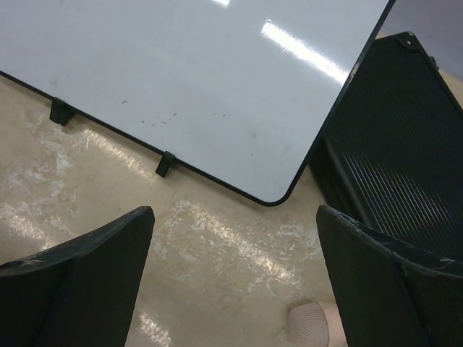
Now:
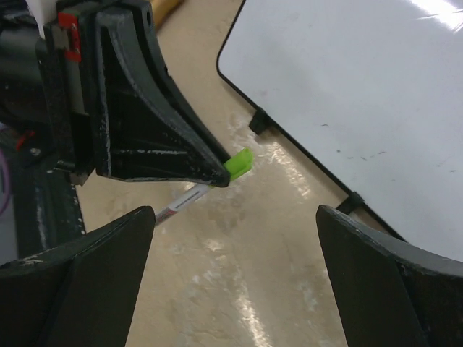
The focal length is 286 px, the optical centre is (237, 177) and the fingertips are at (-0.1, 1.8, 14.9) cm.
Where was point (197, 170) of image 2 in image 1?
out of view
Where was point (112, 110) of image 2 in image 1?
out of view
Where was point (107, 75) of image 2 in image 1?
out of view
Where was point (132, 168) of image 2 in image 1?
out of view
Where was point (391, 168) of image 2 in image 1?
[185, 125]
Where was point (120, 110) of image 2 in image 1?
out of view
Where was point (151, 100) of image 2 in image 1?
out of view
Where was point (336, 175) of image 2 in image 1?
[147, 142]
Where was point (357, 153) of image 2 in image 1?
[158, 119]
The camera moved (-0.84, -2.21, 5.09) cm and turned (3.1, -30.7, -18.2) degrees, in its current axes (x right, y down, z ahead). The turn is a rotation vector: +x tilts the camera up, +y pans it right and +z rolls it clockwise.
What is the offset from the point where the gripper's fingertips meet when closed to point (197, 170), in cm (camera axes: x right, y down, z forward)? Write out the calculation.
Match in image 1: out of view, so can't triangulate
Estimated depth ≈ 18.5 cm
Right of the camera = (x - centre x) · depth / focal length = (197 - 237) · 18.5 / 286 = -2.6 cm
Down from the camera = (y - centre y) · depth / focal length = (170 - 177) · 18.5 / 286 = -0.5 cm
Offset = (right, down, depth) - fingertips = (-2.6, -0.5, 18.5) - (-0.1, 1.8, 14.9) = (-2.5, -2.3, 3.6) cm
Between the fingers? no
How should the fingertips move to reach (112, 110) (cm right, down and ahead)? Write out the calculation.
Match in image 1: out of view, so can't triangulate
Estimated depth ≈ 15.0 cm
Right of the camera = (x - centre x) · depth / focal length = (112 - 237) · 15.0 / 286 = -6.6 cm
Down from the camera = (y - centre y) · depth / focal length = (110 - 177) · 15.0 / 286 = -3.5 cm
Offset = (right, down, depth) - fingertips = (-6.6, -3.5, 15.0) - (-0.1, 1.8, 14.9) = (-6.5, -5.3, 0.1) cm
Between the fingers? no
